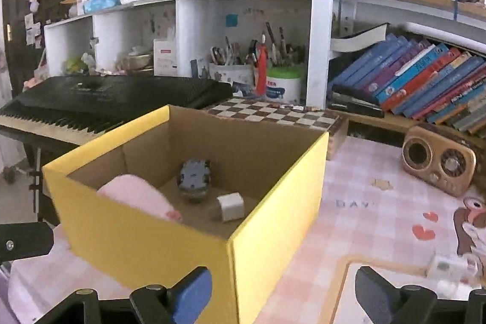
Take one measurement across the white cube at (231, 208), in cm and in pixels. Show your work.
True size ≈ 3.2 cm
Endpoints: (228, 194), (234, 220)
Size in the image = sqrt((234 - 228)^2 + (220 - 194)^2) = 27 px
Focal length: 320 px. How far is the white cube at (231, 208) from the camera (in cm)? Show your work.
Depth = focal length * true size / size in the image = 320 * 3.2 / 27 = 37.9 cm
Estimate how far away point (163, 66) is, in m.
0.867
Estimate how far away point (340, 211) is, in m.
0.424
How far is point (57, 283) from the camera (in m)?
0.278
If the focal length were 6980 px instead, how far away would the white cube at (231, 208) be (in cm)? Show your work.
Depth = focal length * true size / size in the image = 6980 * 3.2 / 27 = 827.3 cm
